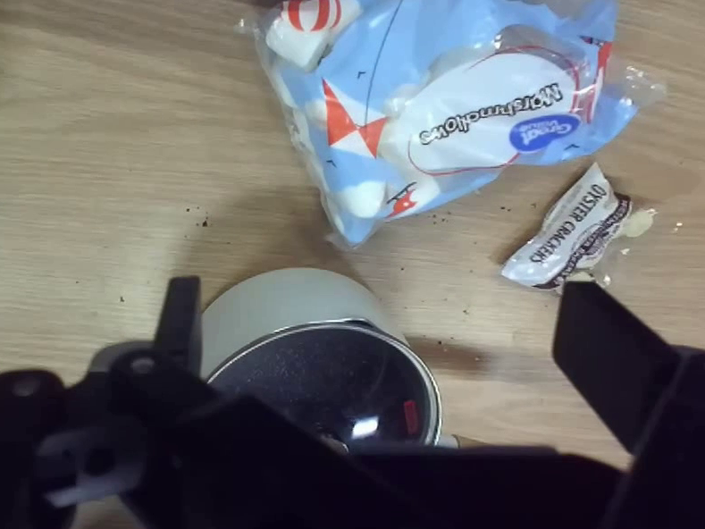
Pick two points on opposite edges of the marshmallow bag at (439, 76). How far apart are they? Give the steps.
True span ≈ 18.2 cm
Opposite edges: (291, 136), (616, 6)
Span in pixels = sqrt((616 - 291)^2 + (136 - 6)^2) = 350 px
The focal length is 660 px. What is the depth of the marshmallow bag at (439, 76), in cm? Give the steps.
Distance from the camera = focal length * true span / span in pixels = 660 * 18.2 / 350 = 34.3 cm
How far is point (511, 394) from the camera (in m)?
0.547
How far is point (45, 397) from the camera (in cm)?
10.4
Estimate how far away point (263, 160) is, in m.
0.432
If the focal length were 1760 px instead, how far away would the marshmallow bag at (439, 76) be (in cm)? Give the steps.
Distance from the camera = focal length * true span / span in pixels = 1760 * 18.2 / 350 = 91.5 cm
